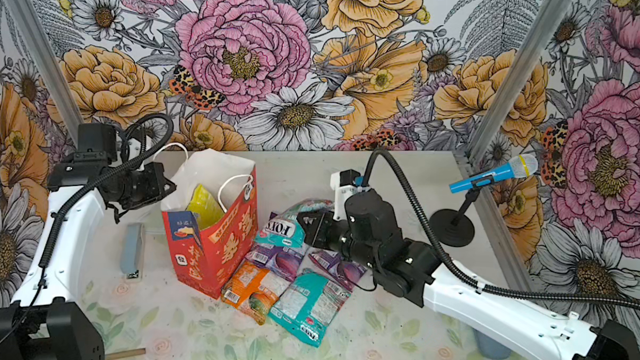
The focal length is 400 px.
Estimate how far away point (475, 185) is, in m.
0.912
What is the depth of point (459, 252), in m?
1.027
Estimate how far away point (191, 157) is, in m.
0.874
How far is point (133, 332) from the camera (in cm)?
88.8
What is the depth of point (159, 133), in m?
1.223
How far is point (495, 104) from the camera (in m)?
1.127
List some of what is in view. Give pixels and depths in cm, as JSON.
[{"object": "wooden stick tool", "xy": [130, 353], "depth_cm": 86.6}, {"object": "blue toy microphone on stand", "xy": [450, 228], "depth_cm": 104.9}]
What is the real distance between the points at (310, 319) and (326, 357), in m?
0.082
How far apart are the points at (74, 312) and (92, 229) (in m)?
0.145
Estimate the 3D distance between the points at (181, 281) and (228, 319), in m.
0.148
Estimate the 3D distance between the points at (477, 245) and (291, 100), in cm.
62.4
